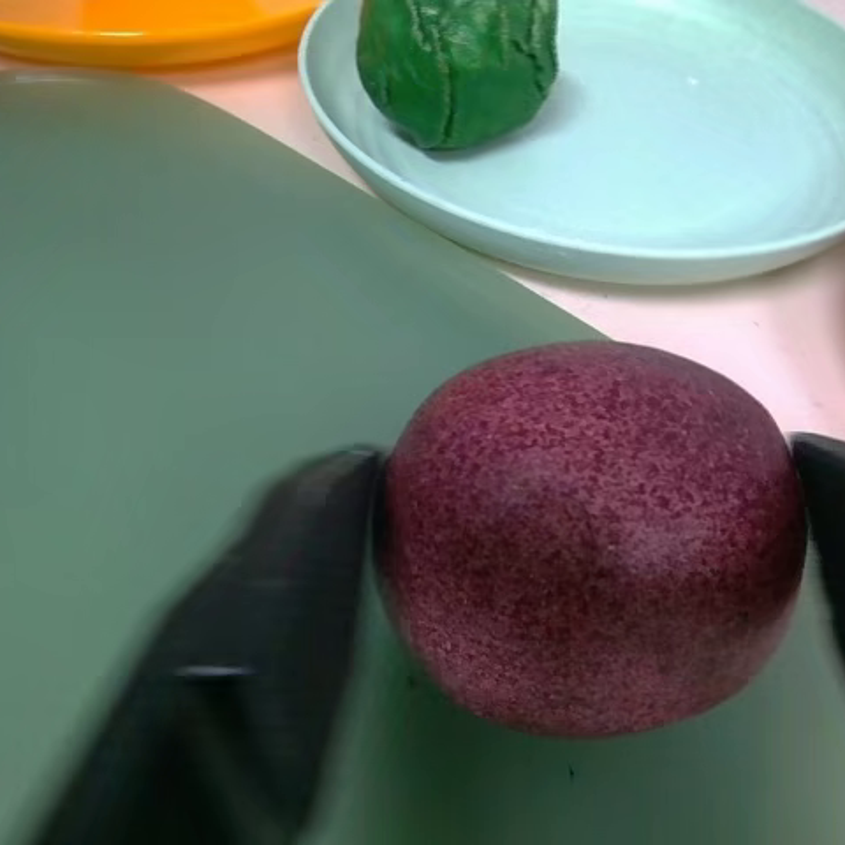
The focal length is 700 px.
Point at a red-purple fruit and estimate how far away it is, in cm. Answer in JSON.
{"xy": [590, 529], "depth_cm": 7.9}
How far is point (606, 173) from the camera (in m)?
0.23
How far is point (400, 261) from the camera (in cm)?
19.3
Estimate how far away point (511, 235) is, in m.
0.18
